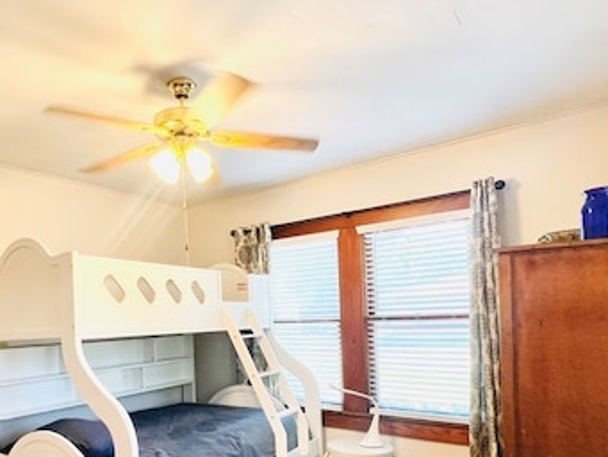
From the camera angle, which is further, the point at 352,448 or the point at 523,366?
the point at 352,448

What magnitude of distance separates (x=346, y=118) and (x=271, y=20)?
3.54 ft

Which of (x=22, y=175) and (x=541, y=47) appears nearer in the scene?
(x=541, y=47)

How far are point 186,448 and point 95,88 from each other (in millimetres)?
2004

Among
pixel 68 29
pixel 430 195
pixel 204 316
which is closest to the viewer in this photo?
pixel 68 29

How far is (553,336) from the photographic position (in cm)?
209

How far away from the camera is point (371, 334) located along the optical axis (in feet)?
12.0

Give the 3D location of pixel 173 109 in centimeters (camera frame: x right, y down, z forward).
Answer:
(-60, -52, 214)

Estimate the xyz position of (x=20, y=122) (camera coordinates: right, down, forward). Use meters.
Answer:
(-1.57, -0.59, 2.46)

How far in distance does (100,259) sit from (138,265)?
276 mm

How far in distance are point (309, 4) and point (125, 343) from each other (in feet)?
9.24

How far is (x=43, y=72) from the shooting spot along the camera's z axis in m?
2.02

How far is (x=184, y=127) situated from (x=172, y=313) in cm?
110

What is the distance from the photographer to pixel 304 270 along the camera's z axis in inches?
158

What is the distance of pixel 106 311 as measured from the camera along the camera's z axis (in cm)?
221

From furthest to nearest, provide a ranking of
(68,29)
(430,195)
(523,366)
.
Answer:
(430,195) > (523,366) > (68,29)

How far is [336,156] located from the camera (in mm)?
3593

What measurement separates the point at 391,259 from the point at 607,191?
1.58m

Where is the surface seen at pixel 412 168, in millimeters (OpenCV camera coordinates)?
(708, -376, 3648)

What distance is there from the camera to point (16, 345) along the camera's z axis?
8.93ft

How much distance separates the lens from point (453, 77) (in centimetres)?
261

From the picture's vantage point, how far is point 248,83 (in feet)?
7.31
